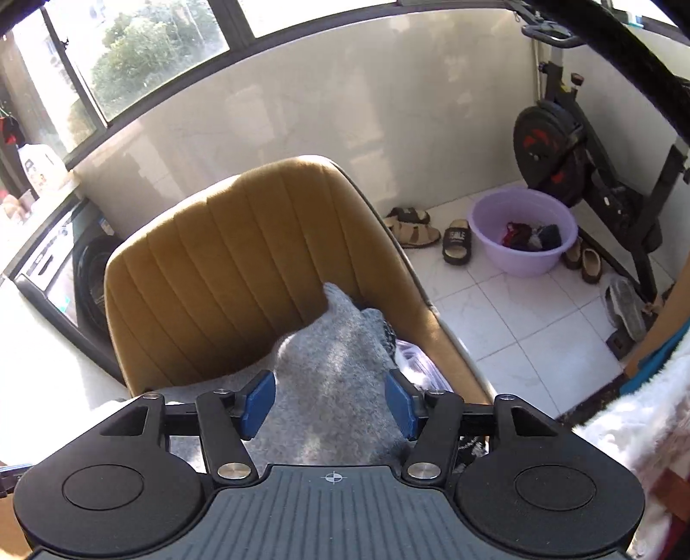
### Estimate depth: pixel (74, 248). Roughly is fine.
~102 cm

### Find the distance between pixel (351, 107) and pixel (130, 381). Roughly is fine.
~127 cm

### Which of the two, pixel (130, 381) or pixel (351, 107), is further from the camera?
Pixel (351, 107)

